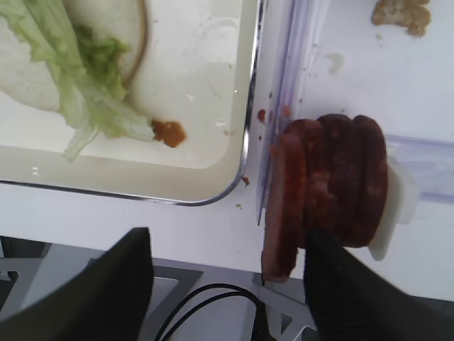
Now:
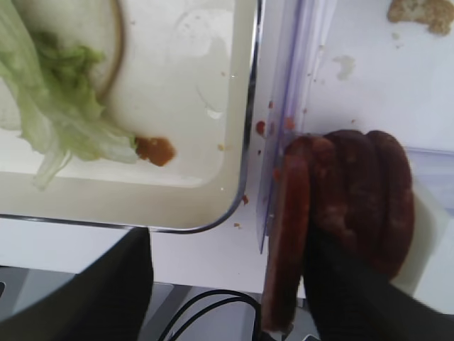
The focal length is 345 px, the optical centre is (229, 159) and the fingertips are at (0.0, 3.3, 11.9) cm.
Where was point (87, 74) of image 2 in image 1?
[115, 62]
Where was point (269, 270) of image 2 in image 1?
[271, 227]
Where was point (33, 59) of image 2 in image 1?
[74, 44]
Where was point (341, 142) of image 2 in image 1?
[328, 122]
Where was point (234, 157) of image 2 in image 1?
[237, 141]
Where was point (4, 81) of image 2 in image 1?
[47, 65]
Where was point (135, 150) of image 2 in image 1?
[152, 130]
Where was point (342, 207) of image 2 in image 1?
[325, 174]
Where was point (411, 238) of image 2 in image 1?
[384, 203]
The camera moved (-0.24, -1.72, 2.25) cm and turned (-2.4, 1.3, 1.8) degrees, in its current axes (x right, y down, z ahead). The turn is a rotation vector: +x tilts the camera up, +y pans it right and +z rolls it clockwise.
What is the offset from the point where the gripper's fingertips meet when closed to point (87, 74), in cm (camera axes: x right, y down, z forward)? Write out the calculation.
Match in image 1: (115, 62)
Lens distortion: small
With the camera's turn undone = (115, 62) rotated by (2.4, -1.3, -1.8) degrees = (101, 49)
Disparity in y = 49 - 74 = -25 px
Pixels from centre = 49 - 159 = -110 px
Depth = (focal length * move down - pixels from centre * move ahead) / disparity = (345 * (-1.72) - (-110) * 2.25) / (-25) = (-593.4 - (-247.5)) / (-25) = -345.9 / (-25) = 13.8 cm
Right of the camera = (x - centre x) * depth / focal length = (87 - 229) * 13.8 / 345 = -5.7 cm
Down from the camera = (y - centre y) * depth / focal length = (74 - 159) * 13.8 / 345 = -3.4 cm
From the fingertips = (right, down, depth) - fingertips = (-5.7, -3.4, 13.8) - (0.0, 3.3, 11.9) = (-5.7, -6.7, 1.9) cm
Would the fingertips close on that exact spot? no
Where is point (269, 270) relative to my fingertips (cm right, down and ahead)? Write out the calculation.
Match in image 1: (271, 227)
Lens distortion: small
With the camera's turn undone = (271, 227) rotated by (2.4, -1.3, -1.8) degrees = (265, 211)
Disparity in y = 211 - 270 = -59 px
Pixels from centre = 211 - 159 = 52 px
Depth = (focal length * move down - pixels from centre * move ahead) / disparity = (345 * (-1.72) - 52 * 2.25) / (-59) = (-593.4 - 117) / (-59) = -710.4 / (-59) = 12.0 cm
Right of the camera = (x - centre x) * depth / focal length = (269 - 229) * 12.0 / 345 = 1.4 cm
Down from the camera = (y - centre y) * depth / focal length = (270 - 159) * 12.0 / 345 = 3.9 cm
From the fingertips = (right, down, depth) - fingertips = (1.4, 3.9, 12.0) - (0.0, 3.3, 11.9) = (1.4, 0.6, 0.1) cm
Would the fingertips close on that exact spot? yes
